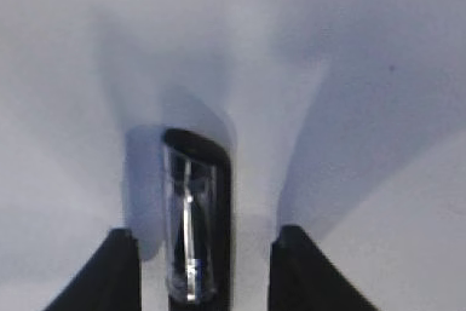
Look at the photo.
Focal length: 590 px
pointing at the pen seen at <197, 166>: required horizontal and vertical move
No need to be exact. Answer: Left by 0.00 m, up by 0.02 m
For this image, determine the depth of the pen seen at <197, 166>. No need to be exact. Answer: 0.11 m
